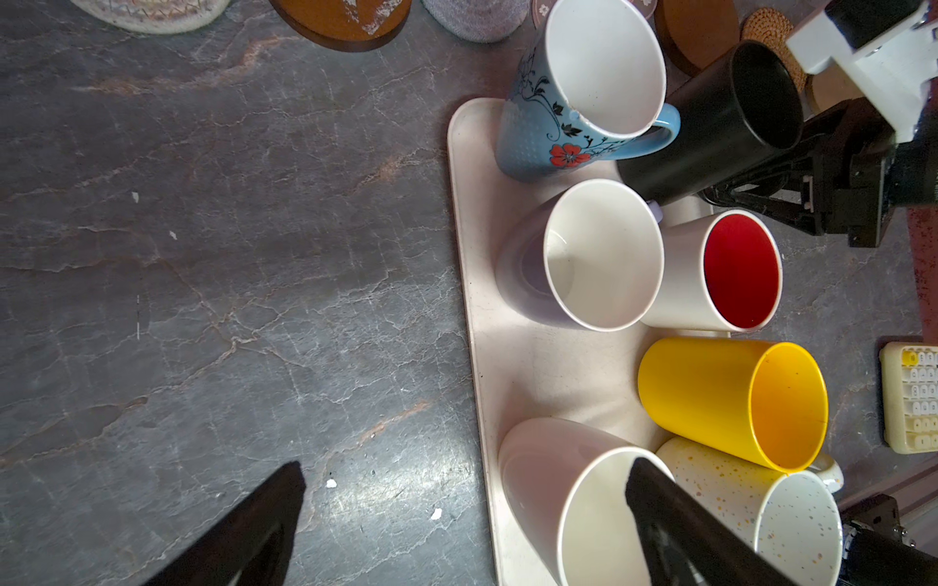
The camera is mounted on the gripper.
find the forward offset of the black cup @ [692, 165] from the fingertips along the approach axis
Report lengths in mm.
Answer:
~202 mm
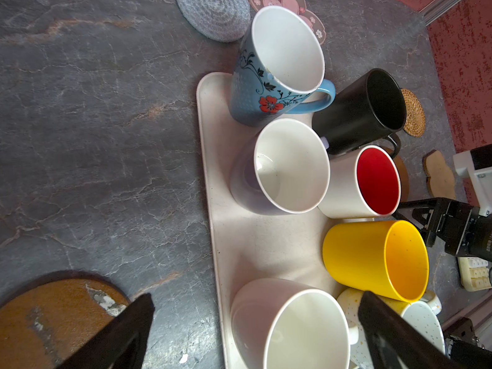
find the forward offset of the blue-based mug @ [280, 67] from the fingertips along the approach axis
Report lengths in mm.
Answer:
~217 mm
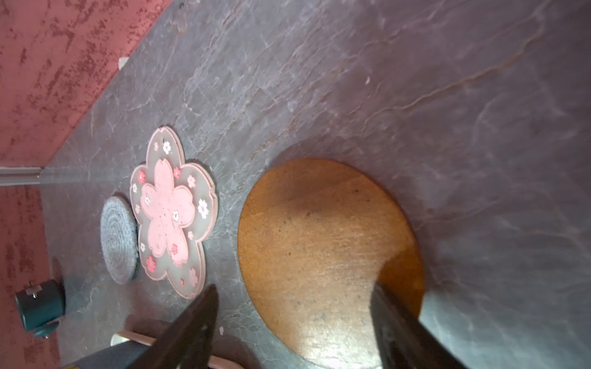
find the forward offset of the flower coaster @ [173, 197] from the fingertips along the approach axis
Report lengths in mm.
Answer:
~108 mm
